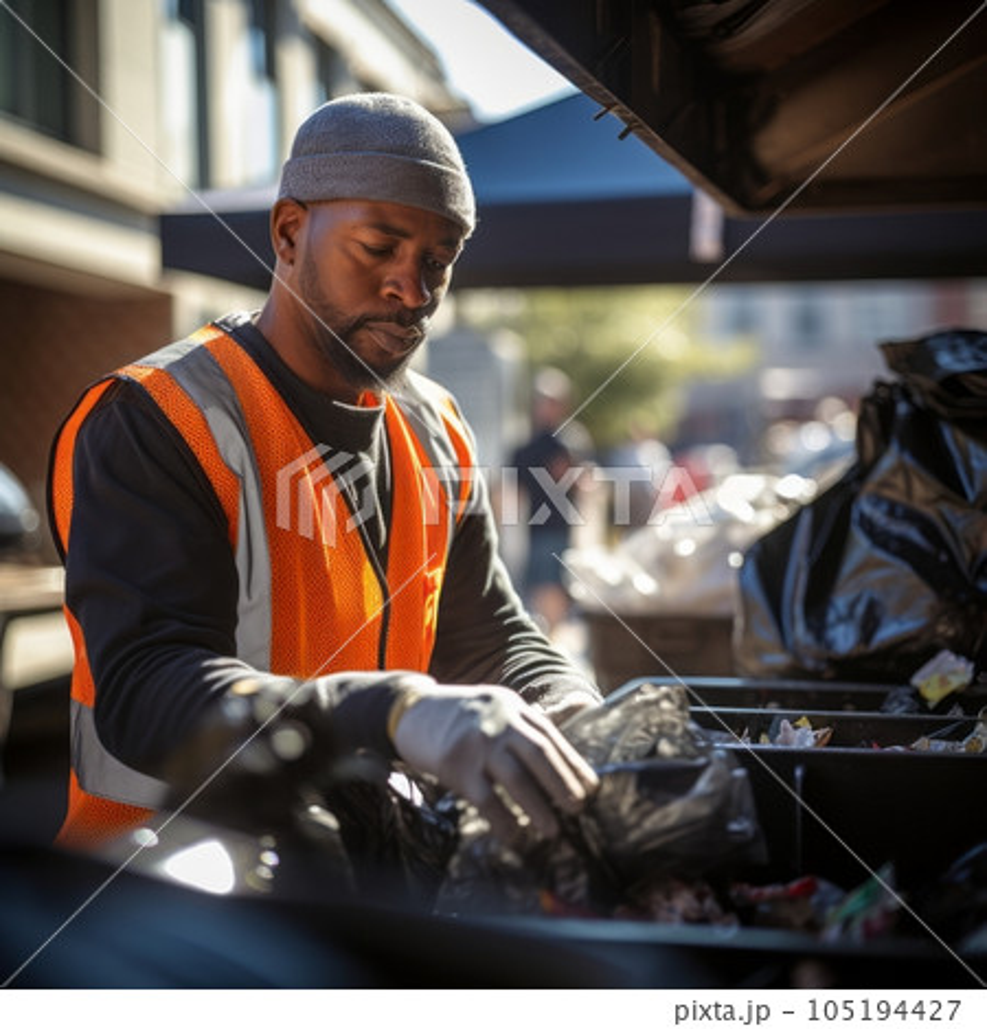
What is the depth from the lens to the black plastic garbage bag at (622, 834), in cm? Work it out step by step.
Opposite edges: (440, 901), (746, 772)
True size across the line of sight: about 33.9 cm
Size in the image = sqrt((746 - 440)^2 + (901 - 772)^2) = 332 px
Focal length: about 1210 px
Depth = focal length * true size / size in the image = 1210 * 33.9 / 332 = 123.6 cm
